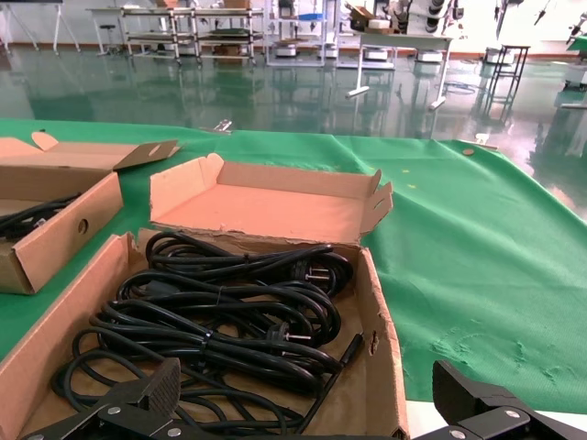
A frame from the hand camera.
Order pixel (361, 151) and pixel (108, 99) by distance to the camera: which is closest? That's pixel (361, 151).
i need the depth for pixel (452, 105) Approximately 3.36 m.
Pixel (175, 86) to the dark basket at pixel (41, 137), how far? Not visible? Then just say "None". None
